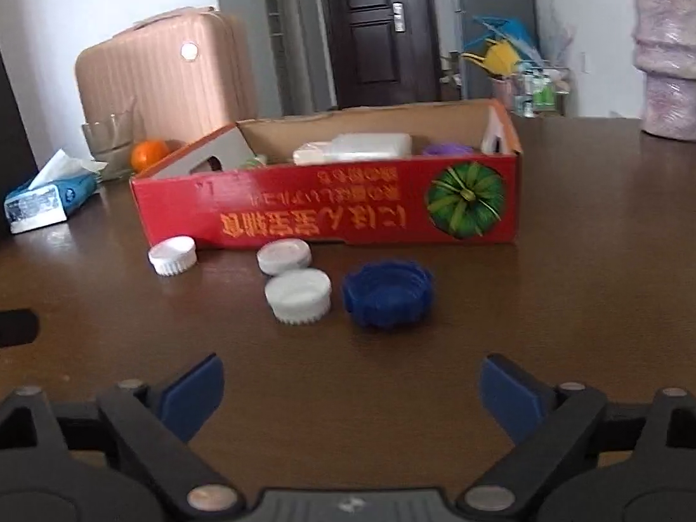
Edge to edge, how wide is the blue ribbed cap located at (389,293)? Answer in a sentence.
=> Width-wise, the blue ribbed cap located at (389,293) comes in at 5.2 centimeters.
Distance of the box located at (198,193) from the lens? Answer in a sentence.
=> The camera is separated from the box located at (198,193) by 37.1 centimeters.
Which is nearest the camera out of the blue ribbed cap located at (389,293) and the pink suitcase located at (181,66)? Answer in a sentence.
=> From the camera's viewpoint, the closer of the blue ribbed cap located at (389,293) and the pink suitcase located at (181,66) is the blue ribbed cap.
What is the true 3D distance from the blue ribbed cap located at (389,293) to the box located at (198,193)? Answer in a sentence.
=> The distance from the blue ribbed cap located at (389,293) to the box located at (198,193) is 19.3 centimeters.
